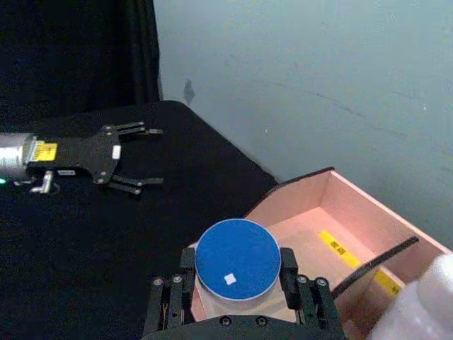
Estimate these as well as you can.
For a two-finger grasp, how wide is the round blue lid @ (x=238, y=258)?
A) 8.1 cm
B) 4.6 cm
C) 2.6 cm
B
